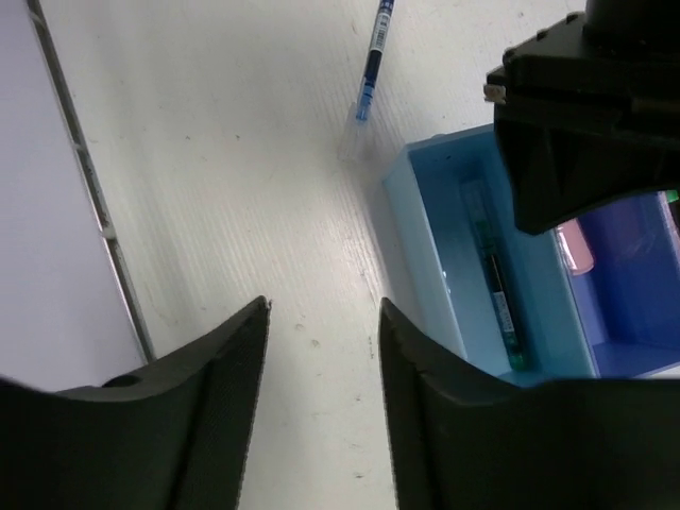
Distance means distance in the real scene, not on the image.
[request] For the log: distance between the point at <362, 447> and the point at <327, 243>? Use a full sentence.
[reply] The straight-line distance between the point at <362, 447> and the point at <327, 243> is 15 centimeters.
[request] Determine whether the point at <575, 338> or the point at <327, 243> is closer to the camera. Use a full sentence.
[reply] Comparing the point at <575, 338> and the point at <327, 243>, the smaller distance from the camera belongs to the point at <575, 338>.
[request] Does the point at <237, 455> lie beyond 20 centimeters of the camera?
[reply] no
[request] what is distance of the point at <100, 344> to the camera
Use a full sentence.
[reply] Seen from the camera, the point at <100, 344> lies at a depth of 28 centimeters.
